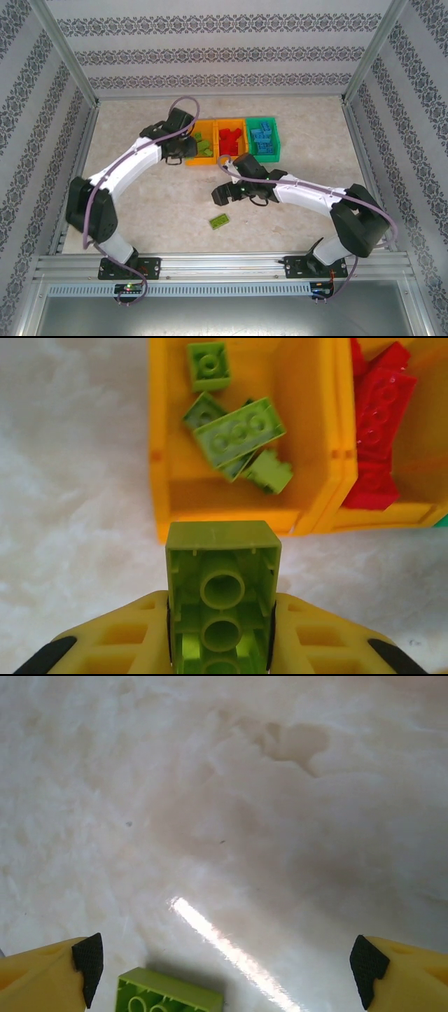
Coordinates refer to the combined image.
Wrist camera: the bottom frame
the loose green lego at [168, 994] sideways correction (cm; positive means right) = -3
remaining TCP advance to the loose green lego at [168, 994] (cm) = 4
